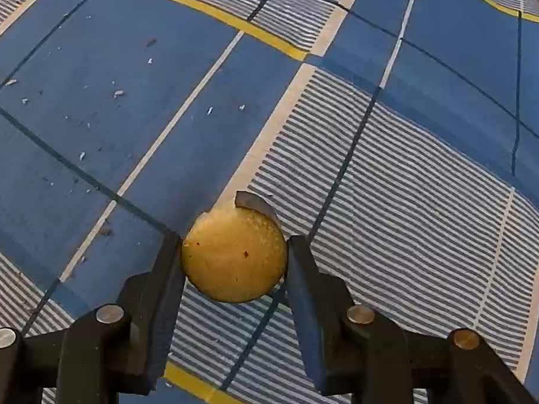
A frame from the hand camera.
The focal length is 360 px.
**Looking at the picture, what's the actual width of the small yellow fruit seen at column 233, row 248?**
33 mm.

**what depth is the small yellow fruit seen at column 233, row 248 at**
108 mm.

